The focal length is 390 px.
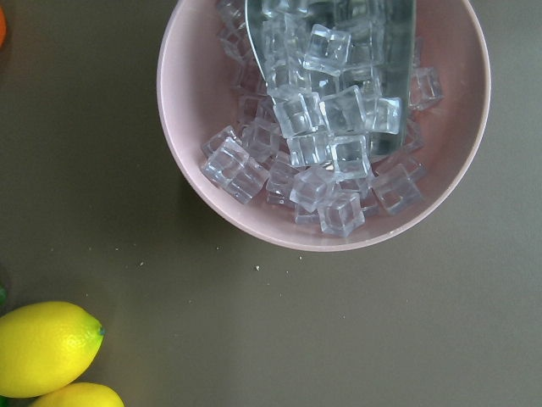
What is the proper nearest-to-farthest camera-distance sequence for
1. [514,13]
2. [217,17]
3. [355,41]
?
1. [355,41]
2. [217,17]
3. [514,13]

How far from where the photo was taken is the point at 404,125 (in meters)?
0.246

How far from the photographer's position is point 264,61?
247mm

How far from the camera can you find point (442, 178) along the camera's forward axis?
0.817 feet

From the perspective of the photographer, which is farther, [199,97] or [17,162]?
[17,162]

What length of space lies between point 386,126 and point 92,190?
0.246 m

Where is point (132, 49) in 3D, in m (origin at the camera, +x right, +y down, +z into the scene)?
(-0.119, -0.130, 0.334)

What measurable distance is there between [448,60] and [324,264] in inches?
7.08

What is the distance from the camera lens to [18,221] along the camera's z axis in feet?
1.102

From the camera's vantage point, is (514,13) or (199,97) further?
(514,13)

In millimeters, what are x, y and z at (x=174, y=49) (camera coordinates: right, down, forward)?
(-61, -95, 243)

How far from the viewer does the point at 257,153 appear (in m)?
0.281

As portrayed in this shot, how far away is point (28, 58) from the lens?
0.335 m

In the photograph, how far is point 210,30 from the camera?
27.1 centimetres

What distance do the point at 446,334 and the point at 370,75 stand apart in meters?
0.228

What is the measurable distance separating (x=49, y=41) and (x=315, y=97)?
24.6 cm

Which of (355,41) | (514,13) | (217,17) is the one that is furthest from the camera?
(514,13)

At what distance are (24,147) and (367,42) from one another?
29.2 cm

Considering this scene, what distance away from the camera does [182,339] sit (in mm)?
335

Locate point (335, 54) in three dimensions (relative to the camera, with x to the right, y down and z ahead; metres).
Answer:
(0.039, -0.091, 0.242)

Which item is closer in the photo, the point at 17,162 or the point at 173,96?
the point at 173,96

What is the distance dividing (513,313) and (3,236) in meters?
0.441

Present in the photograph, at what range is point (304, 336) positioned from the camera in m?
0.334
